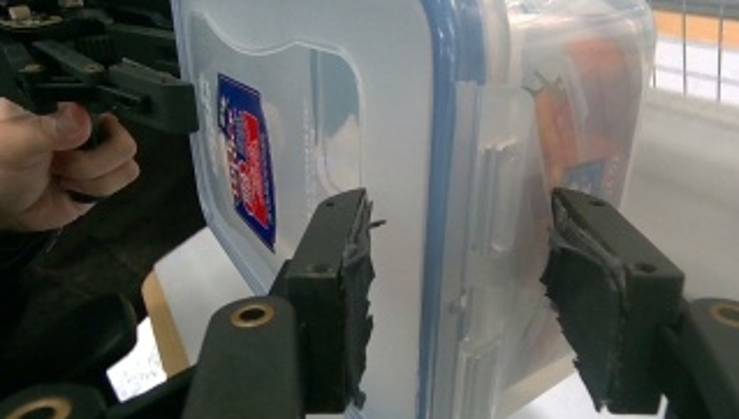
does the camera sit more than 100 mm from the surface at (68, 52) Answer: yes
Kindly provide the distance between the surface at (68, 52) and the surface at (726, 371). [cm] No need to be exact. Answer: 28 cm
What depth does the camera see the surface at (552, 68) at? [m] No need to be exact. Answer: 0.09 m
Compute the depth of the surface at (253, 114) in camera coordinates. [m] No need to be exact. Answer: 0.20 m
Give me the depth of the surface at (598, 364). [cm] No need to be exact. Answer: 8 cm
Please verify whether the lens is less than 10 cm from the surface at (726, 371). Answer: yes
